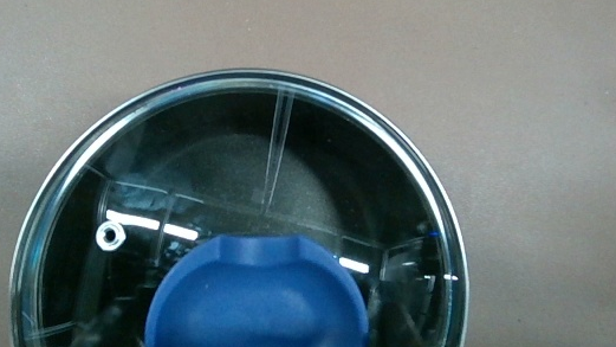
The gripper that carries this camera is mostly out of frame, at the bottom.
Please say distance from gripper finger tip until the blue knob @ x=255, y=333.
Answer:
I'd put it at 3.7 cm.
